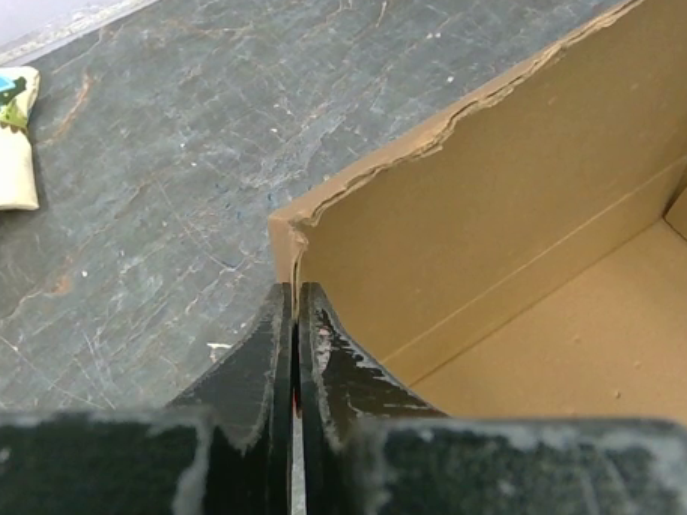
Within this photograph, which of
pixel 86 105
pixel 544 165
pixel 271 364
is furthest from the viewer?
pixel 86 105

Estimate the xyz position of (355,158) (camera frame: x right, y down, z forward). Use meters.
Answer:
(0.009, -0.078, 0.461)

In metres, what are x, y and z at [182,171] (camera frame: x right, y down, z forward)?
(-0.133, -0.071, 0.473)

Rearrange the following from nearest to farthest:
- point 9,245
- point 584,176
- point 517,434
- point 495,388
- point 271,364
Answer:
point 517,434
point 271,364
point 584,176
point 495,388
point 9,245

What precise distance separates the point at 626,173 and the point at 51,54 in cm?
52.5

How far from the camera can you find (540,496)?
0.033 metres

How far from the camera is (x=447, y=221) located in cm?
22.8

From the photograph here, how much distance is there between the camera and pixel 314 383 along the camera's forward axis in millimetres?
88

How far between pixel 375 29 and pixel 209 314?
11.58 inches

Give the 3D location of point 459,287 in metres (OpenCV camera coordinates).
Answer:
(0.056, 0.014, 0.292)

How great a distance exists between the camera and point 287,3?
1.793 feet

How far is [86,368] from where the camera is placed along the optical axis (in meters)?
0.409

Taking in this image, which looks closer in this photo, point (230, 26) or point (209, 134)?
point (209, 134)

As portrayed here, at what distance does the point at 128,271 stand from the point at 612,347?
337 mm

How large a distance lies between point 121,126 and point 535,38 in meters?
0.366

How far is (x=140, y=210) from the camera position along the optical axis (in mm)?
461

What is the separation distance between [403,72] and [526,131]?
0.997ft

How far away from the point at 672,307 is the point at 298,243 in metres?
0.319

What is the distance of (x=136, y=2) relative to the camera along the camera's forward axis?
1.849ft

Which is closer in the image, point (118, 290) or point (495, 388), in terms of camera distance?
point (495, 388)

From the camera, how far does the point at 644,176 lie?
33.2cm

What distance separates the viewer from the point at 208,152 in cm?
47.9

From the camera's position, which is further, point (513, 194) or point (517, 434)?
point (513, 194)
